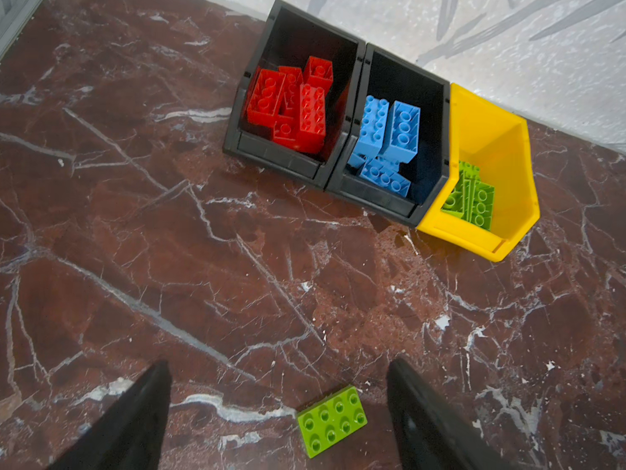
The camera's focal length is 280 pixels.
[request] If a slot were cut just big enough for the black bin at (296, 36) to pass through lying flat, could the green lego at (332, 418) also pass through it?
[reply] yes
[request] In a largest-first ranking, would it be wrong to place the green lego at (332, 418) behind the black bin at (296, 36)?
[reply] no
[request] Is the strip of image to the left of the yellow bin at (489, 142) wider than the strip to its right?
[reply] yes
